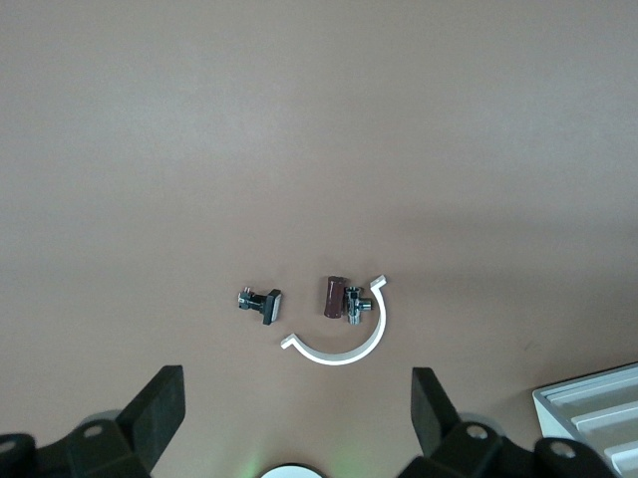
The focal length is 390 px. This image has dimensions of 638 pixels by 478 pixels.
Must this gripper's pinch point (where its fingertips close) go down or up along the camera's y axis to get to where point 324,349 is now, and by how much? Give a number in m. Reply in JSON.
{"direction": "down", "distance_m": 0.113}

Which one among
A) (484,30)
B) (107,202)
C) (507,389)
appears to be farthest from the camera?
(507,389)

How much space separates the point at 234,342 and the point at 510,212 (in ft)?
1.588

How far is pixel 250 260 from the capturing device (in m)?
0.610

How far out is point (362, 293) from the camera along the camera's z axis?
2.026 feet

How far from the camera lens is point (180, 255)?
61.0 cm

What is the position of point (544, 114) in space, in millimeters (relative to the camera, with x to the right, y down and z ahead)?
(324, -189, 558)

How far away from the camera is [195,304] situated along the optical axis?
0.626 m

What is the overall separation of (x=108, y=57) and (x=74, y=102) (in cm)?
8.4

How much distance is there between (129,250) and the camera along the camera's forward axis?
0.610 metres

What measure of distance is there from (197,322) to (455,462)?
59.4 centimetres

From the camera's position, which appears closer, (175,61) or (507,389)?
(175,61)

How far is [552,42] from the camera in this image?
1.768 ft

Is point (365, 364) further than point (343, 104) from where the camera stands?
Yes

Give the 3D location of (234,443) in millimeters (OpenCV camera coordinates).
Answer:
(-154, 353, 676)

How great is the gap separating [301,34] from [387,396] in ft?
1.919

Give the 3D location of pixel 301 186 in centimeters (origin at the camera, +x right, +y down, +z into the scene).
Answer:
(-3.1, -8.6, 58.6)

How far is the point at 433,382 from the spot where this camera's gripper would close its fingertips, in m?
0.059

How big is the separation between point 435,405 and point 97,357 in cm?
68.6

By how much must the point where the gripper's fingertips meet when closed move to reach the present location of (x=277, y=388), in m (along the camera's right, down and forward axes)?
(-0.065, 0.185, 0.490)

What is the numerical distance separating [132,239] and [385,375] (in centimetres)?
46.7

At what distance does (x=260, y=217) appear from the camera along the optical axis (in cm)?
59.6

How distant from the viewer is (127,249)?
0.609 metres

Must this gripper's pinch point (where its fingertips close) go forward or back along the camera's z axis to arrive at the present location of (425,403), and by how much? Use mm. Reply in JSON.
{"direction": "back", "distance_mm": 36}

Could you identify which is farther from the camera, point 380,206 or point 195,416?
point 195,416

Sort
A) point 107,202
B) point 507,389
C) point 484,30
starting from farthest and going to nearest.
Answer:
point 507,389
point 107,202
point 484,30

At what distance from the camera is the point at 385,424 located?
66.5cm
